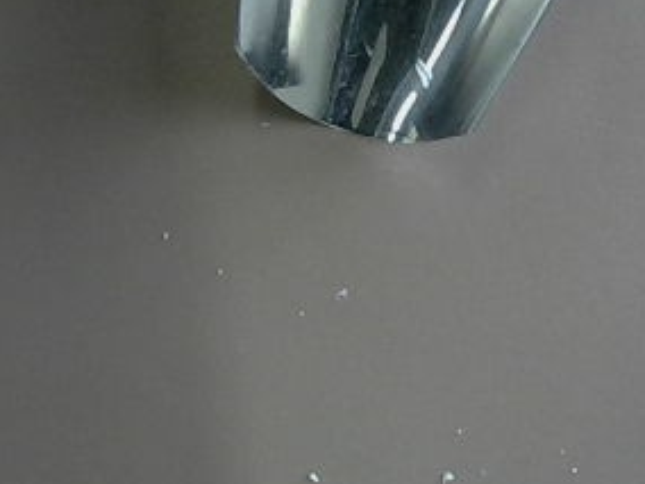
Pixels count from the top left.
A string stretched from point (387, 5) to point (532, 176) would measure 7 cm.
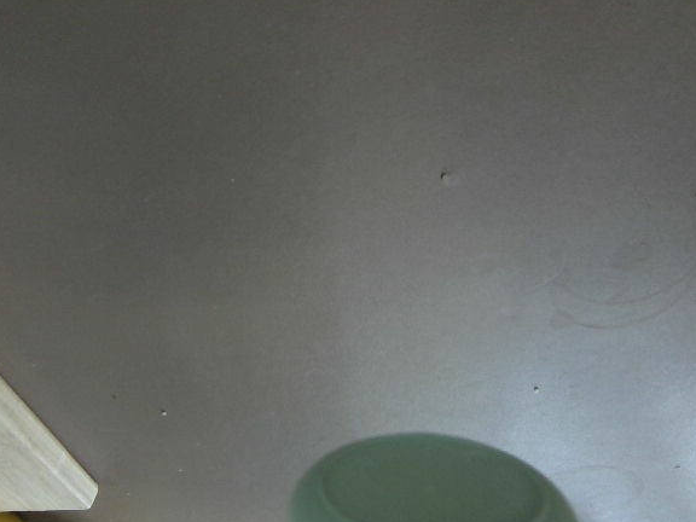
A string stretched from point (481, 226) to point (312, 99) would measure 8 cm.
